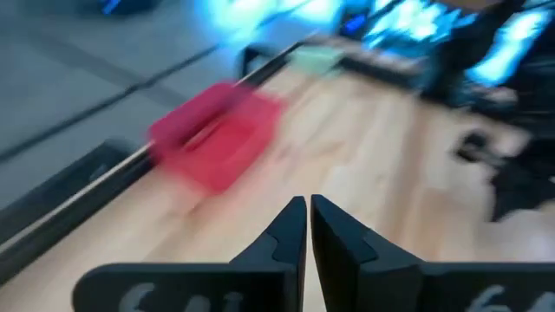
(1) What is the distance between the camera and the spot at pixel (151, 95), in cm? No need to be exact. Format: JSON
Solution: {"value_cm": 194}
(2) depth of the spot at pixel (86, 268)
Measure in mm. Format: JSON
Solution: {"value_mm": 298}
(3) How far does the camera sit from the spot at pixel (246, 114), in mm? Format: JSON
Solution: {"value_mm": 507}
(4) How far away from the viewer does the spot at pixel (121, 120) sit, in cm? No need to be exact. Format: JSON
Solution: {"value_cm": 171}
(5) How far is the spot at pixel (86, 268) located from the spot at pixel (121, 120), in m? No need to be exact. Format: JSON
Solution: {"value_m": 1.65}
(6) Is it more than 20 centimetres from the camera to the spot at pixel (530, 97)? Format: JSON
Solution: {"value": true}
